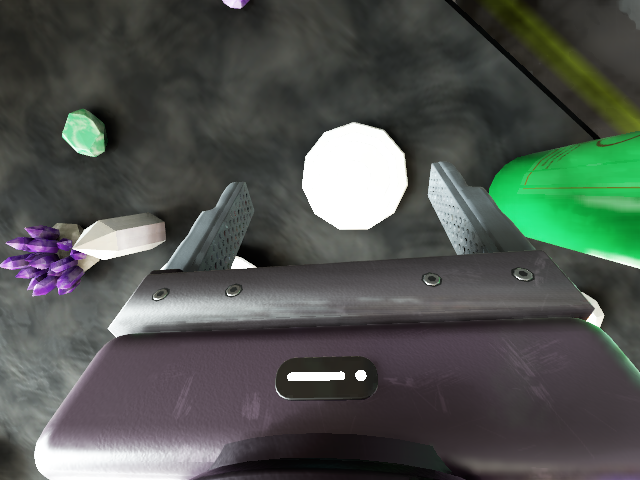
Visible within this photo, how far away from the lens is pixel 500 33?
527 millimetres

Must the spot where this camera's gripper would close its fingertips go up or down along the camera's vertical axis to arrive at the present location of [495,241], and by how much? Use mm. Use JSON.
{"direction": "down", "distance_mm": 29}

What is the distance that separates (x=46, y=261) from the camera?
0.772ft

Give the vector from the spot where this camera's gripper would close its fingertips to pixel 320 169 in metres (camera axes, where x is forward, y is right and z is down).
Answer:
(0.054, -0.009, -0.024)

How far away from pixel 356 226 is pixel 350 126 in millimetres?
73

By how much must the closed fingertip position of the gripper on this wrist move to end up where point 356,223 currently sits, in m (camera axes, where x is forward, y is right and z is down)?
(0.058, 0.019, 0.016)

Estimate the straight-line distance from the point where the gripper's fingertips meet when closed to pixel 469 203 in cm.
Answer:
7.0

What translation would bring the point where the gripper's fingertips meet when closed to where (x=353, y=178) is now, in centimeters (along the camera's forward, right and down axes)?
(5.2, 1.6, -1.7)

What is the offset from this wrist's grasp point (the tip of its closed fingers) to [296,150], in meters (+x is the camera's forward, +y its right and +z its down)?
(0.060, -0.028, -0.040)

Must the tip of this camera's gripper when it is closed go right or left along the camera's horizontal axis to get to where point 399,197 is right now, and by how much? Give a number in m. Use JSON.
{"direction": "right", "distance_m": 0.049}

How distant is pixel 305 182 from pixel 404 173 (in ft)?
0.241

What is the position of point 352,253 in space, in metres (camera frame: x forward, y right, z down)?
(0.230, 0.026, 0.011)

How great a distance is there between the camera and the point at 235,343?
0.203ft

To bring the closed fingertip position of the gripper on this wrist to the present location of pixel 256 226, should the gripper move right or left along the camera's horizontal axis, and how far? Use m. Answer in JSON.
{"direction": "left", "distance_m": 0.062}

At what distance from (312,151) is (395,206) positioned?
0.074 m

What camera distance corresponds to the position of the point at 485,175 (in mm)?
208

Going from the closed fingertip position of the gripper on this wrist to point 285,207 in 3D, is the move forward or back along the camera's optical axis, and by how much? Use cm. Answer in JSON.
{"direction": "forward", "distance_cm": 6.9}

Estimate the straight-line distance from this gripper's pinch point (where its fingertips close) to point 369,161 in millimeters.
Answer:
63

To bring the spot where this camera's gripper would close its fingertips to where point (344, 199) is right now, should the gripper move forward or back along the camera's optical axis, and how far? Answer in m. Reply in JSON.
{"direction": "forward", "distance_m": 0.056}

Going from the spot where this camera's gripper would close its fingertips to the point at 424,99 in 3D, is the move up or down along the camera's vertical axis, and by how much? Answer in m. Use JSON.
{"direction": "up", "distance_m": 0.071}
